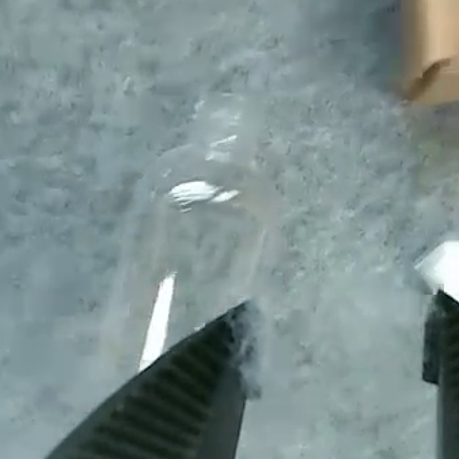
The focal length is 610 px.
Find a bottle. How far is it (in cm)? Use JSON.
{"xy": [203, 212], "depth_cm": 19.0}
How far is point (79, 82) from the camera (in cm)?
19.1
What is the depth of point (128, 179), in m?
0.190
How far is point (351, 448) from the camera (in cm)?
18.7
